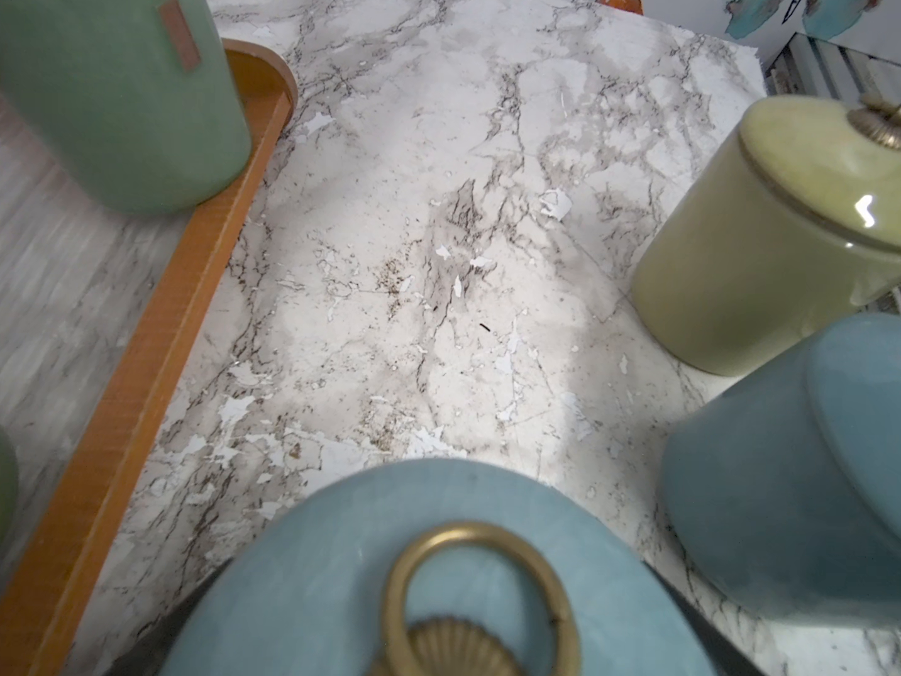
How far left or right of the fingertips is the pale yellow canister at x=823, y=207? (Unit: centimeters) No need to be exact. Right by 12 cm.
Is 10 cm more than the distance from the fingertips to the green canister at x=86, y=32? Answer yes or no. No.
If the end effector travels 3 cm straight along where it's pointed, does it stop short of the blue canister at x=845, y=477? Answer yes or no. No.
How far is it, along the gripper's heading, from the fingertips to the pale yellow canister at x=823, y=207? (Unit: centimeters) No need to be exact. 7 cm.
What translation, sideways and vertical only, points the jaws at the blue canister at x=845, y=477? (Unit: centimeters) No need to be exact. Right by 10 cm, up by 1 cm.
Measure how far the pale yellow canister at x=823, y=207 sits above or below the gripper's centerline in the wrist view. (Unit: centimeters) No need to be exact. Up by 6 cm.
